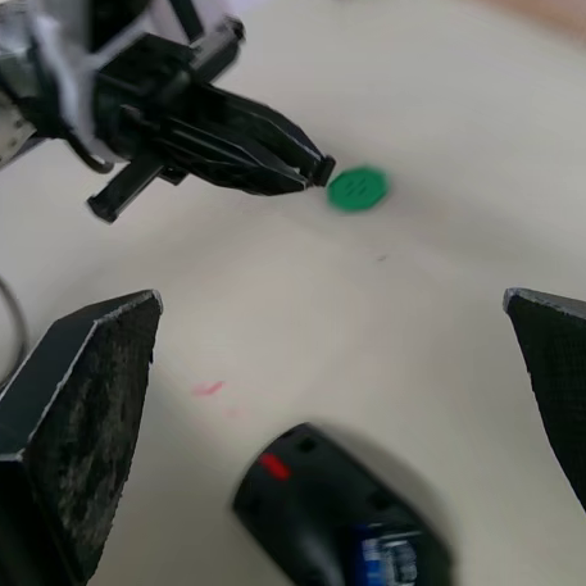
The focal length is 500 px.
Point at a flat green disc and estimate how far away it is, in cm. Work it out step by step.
Position in the image: (358, 189)
Opposite edges: (327, 189), (390, 189)
Size in pixels = 390 − 327 = 63 px
Physical size ≈ 4.9 cm
Depth = focal length × physical size ÷ size in pixels = 500 × 4.9 ÷ 63 = 38.9 cm
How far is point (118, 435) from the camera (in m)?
0.08
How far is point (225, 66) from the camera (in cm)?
24.5
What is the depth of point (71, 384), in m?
0.06
